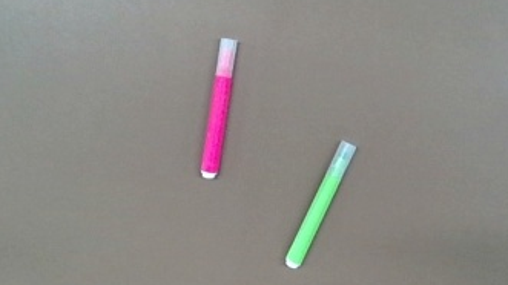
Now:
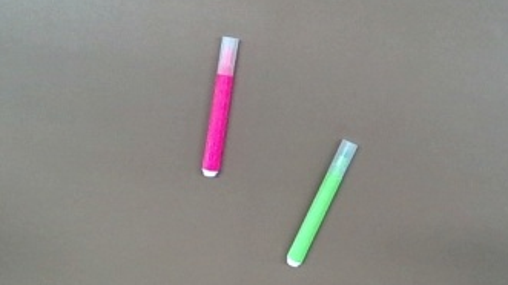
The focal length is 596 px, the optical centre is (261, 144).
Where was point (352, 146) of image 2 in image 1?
[351, 147]
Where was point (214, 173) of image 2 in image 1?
[212, 175]
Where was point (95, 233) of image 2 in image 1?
[94, 235]
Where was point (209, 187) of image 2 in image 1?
[208, 189]
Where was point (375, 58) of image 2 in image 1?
[373, 60]
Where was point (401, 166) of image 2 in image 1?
[400, 167]
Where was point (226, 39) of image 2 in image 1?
[224, 40]
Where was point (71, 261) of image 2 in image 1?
[70, 263]
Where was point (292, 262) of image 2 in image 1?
[291, 264]
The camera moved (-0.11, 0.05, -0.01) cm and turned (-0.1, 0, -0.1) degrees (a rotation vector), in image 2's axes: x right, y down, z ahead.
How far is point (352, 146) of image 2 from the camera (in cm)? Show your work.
In image 1: (351, 147)
Lens distortion: small
Corrected for the turn = (351, 147) rotated by (0.1, 0, 0.1) degrees = (351, 146)
Disparity in x = 351 - 352 = -1 px, too small to triangulate
Estimated depth: about 55.8 cm
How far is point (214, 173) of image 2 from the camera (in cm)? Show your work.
In image 1: (212, 175)
Lens distortion: small
Corrected for the turn = (212, 175) rotated by (0.1, 0, 0.1) degrees = (212, 174)
Disparity in x = 212 - 214 = -2 px, too small to triangulate
Estimated depth: about 56.5 cm
